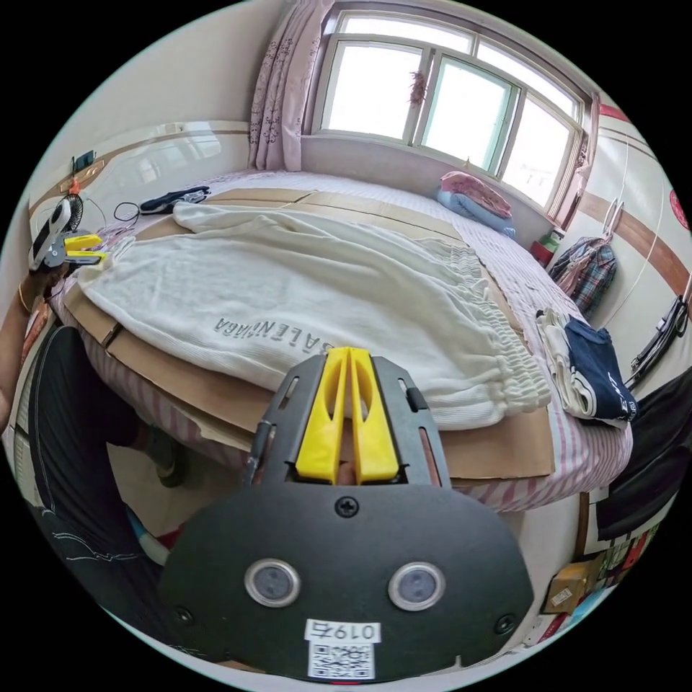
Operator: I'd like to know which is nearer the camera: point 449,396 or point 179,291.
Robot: point 449,396
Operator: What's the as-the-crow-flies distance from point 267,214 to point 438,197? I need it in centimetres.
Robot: 232
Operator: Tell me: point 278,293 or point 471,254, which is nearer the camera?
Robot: point 278,293
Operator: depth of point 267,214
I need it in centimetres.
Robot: 45
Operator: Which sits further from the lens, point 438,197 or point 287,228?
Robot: point 438,197
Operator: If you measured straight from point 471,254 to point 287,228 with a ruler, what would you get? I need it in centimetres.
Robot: 52
